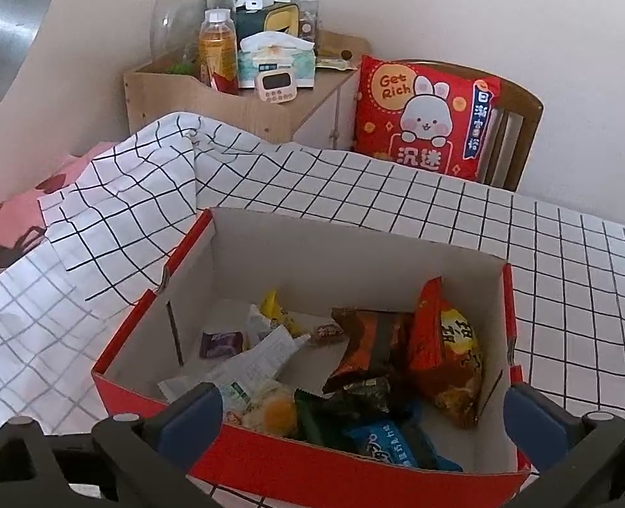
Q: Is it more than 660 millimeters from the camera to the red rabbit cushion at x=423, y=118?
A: Yes
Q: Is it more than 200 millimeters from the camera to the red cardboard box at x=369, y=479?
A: Yes
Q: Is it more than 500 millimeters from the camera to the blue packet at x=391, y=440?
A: No
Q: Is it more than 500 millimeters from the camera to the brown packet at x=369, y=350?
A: No
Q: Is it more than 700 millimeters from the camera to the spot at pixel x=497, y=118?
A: Yes
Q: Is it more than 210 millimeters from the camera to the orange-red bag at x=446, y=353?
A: Yes
